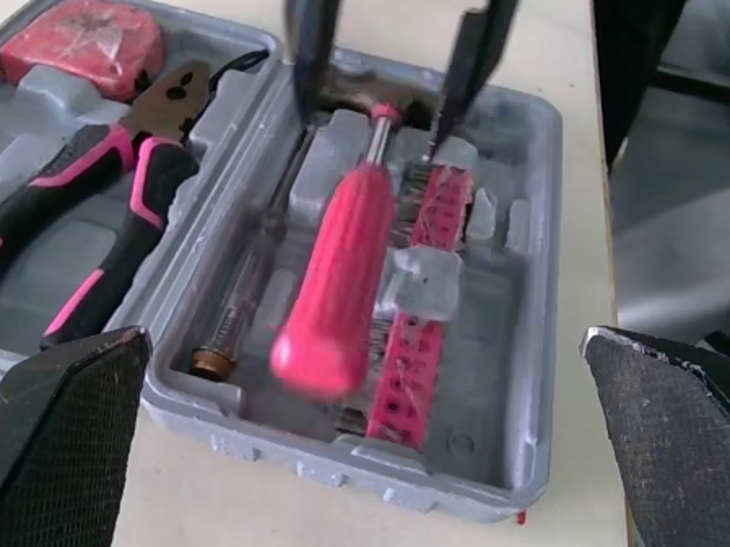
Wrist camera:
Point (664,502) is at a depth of 8.3 centimeters.
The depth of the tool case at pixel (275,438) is 16.9 centimeters.
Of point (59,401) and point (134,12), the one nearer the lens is point (59,401).
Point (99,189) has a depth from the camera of 23.2 centimeters.
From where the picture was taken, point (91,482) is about 7.3 centimeters away.
